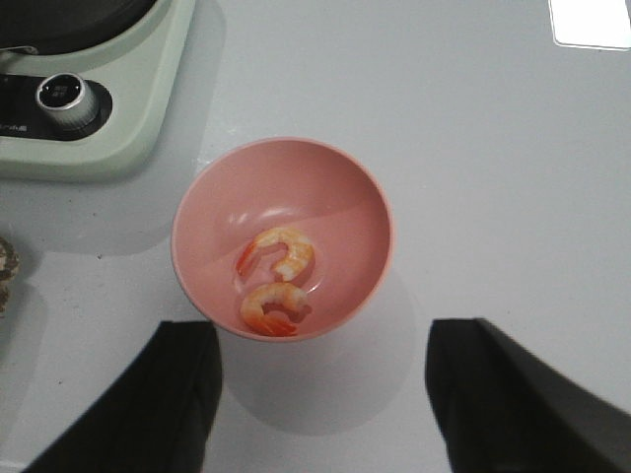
**Depth to the spot at <231, 61>, please. (Unit: m)**
around 0.433m

**Find the distance between the spot at <422, 432> and the spot at <231, 61>. (Unit: m)**
around 0.334m

**I want to know how far the spot at <206, 150> is from the spot at <317, 134>. (Unit: m)**
around 0.091m

**Give me the direct distance from the spot at <99, 114> to the spot at <175, 86>. (Unit: m)**
around 0.104m

**Estimate the distance between the camera and the spot at <206, 150>. (Unit: m)**
around 0.393m

**What's farther from the viewpoint: the spot at <317, 134> or the spot at <99, 114>?**
the spot at <317, 134>

**From where this photo was taken, how far away is the spot at <230, 245>, in m?**
around 0.339m

**How much more distant than the spot at <422, 432> is the spot at <175, 86>, in m?**
around 0.119m

